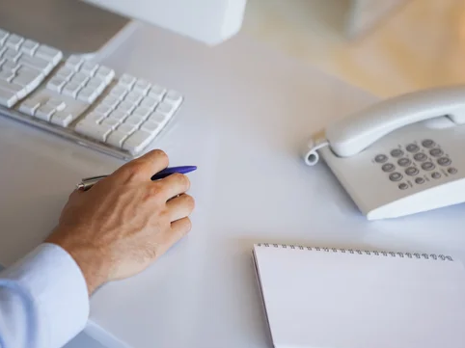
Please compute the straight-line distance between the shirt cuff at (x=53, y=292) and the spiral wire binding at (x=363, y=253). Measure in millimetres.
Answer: 306 mm.
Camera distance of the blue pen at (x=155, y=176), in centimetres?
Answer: 100.3 cm.
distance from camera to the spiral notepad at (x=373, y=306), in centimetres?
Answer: 91.7 cm.
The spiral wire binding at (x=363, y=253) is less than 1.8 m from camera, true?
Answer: Yes.
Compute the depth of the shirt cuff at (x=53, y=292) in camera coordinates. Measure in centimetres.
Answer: 87.5 cm.
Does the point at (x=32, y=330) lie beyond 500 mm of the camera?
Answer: Yes.
